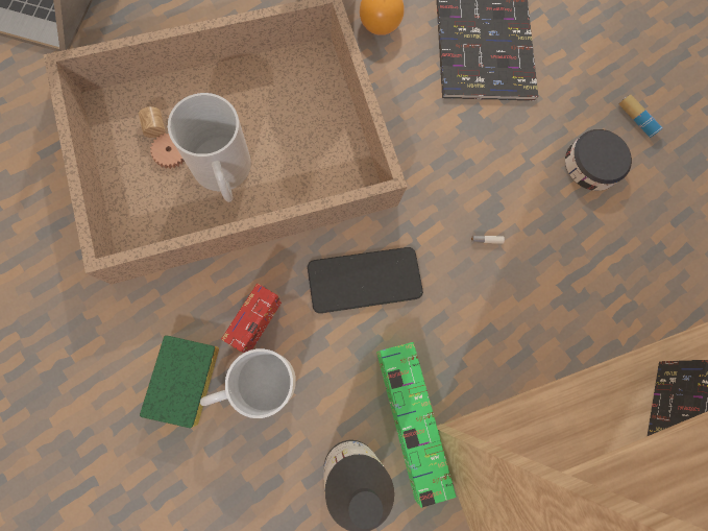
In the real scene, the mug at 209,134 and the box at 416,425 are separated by 472 mm, point to point.
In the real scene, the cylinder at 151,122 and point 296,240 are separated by 254 mm, point to point.
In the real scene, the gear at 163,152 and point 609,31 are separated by 721 mm, point to point.
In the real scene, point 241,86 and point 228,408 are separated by 454 mm, point to point.
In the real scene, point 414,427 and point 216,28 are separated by 578 mm, point to point.
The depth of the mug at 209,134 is 676 mm.
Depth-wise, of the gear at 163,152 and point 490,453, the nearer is point 490,453.
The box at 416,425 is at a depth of 598 mm.
